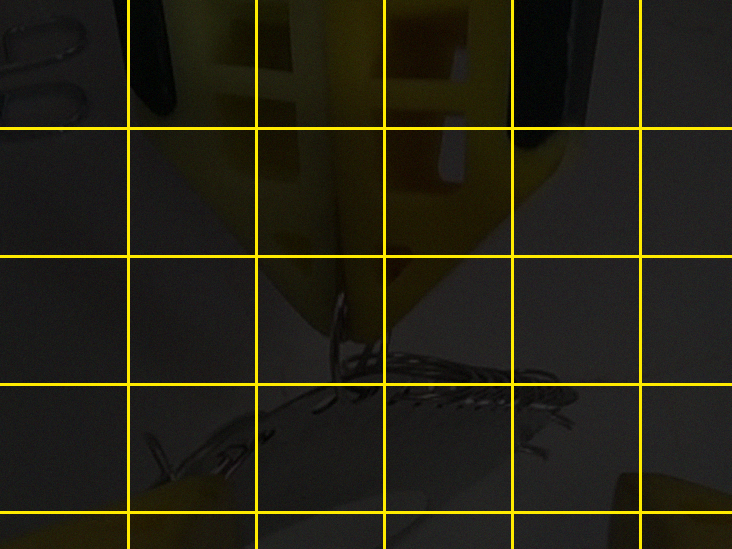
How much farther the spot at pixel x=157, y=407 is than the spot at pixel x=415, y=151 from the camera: 19.7 centimeters.
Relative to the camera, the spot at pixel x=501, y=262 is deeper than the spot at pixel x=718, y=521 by 23.8 centimeters.
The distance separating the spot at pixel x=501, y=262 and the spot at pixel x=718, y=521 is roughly 24.1 centimeters.
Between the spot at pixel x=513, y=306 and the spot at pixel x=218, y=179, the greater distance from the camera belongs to the spot at pixel x=513, y=306.
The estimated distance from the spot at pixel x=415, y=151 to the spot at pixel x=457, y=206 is 0.9 centimeters.
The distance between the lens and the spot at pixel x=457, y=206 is 8.5 centimeters.
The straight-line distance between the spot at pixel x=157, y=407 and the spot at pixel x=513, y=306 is 13.5 centimeters.
